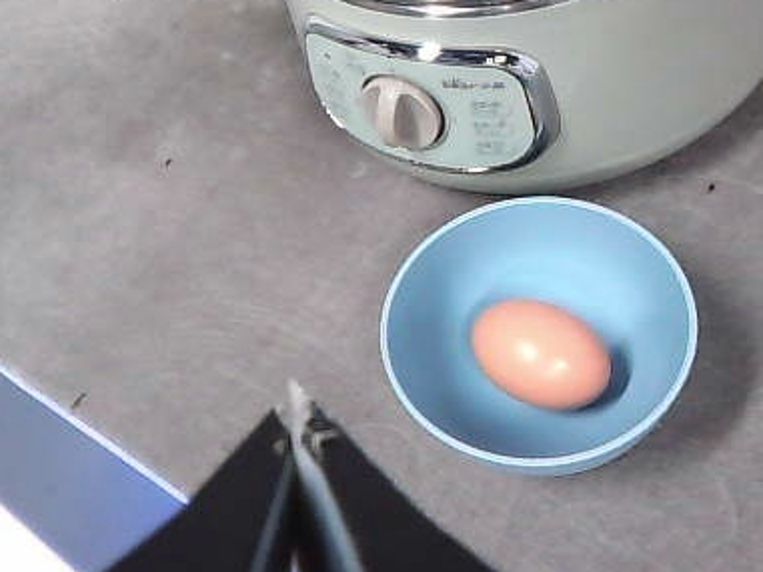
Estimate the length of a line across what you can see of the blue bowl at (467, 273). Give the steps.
Actual size ≈ 11.5 cm
Opposite edges: (476, 455), (601, 206)
Size in the image = √((601 − 476)² + (455 − 206)²) = 279 px
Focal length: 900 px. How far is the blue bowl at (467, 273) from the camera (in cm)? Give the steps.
Depth = focal length × actual size / size in the image = 900 × 11.5 / 279 = 37.1 cm
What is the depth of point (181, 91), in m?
0.580
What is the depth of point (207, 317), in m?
0.475
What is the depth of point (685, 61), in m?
0.371
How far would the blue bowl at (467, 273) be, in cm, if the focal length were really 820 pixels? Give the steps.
Depth = focal length × actual size / size in the image = 820 × 11.5 / 279 = 33.8 cm
